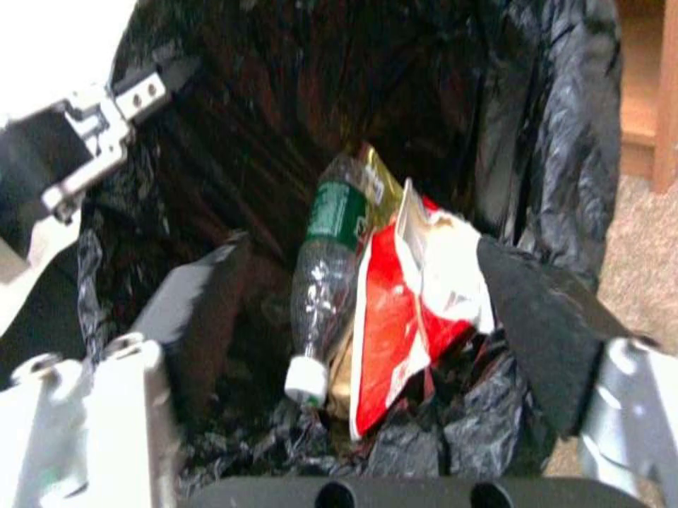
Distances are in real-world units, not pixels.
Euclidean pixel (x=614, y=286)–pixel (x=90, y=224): 0.544 m
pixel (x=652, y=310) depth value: 0.390 m
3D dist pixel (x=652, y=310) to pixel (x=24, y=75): 0.770 m
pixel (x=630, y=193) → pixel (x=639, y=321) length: 0.160 m
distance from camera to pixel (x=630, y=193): 0.475 m
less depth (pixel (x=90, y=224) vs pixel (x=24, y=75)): Pixel (x=90, y=224)
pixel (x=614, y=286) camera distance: 0.424 m
